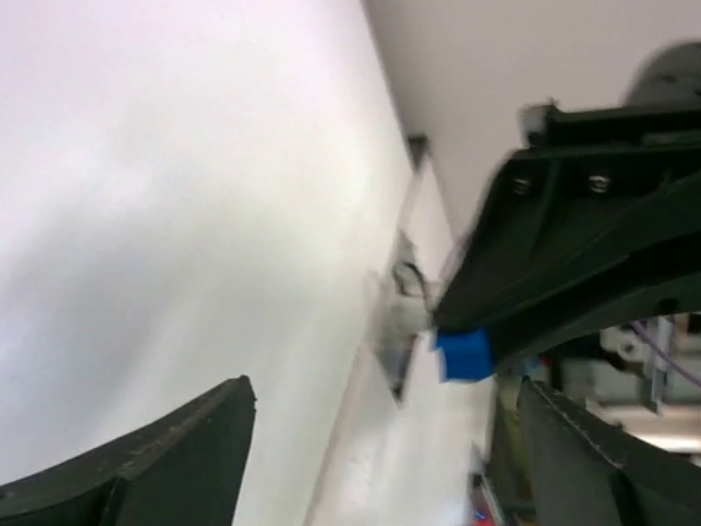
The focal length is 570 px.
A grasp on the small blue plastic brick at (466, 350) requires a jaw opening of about 1.6cm.
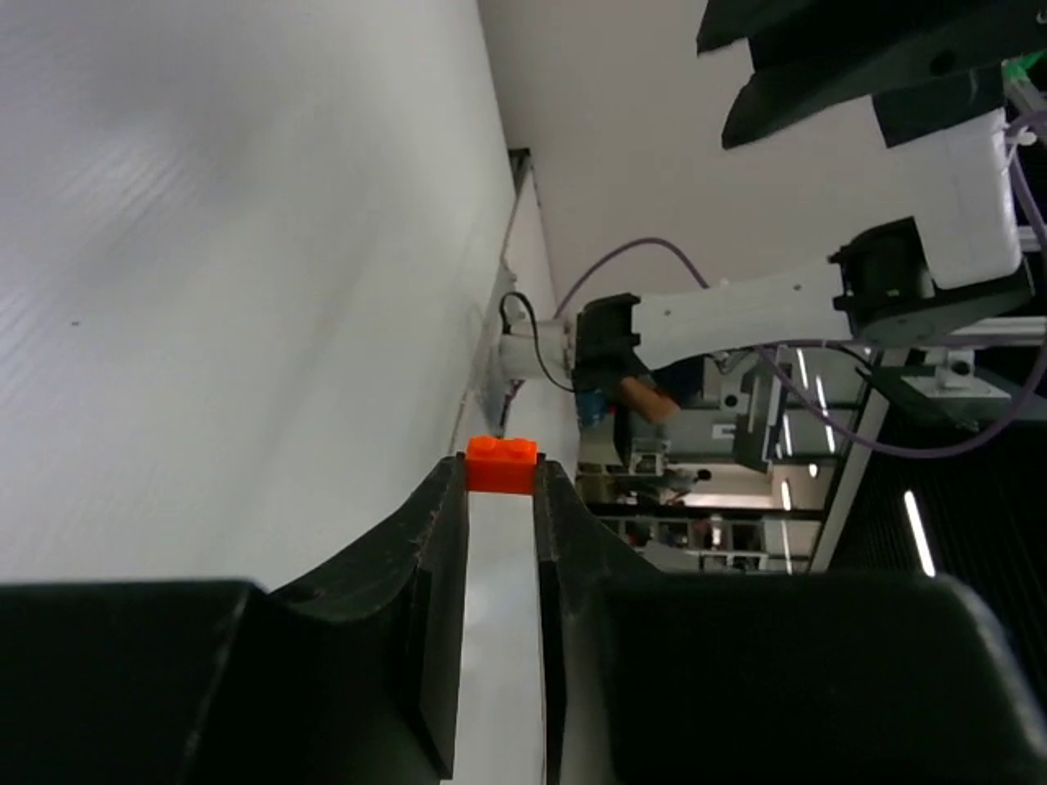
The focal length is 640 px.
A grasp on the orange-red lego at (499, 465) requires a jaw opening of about 1.6cm.
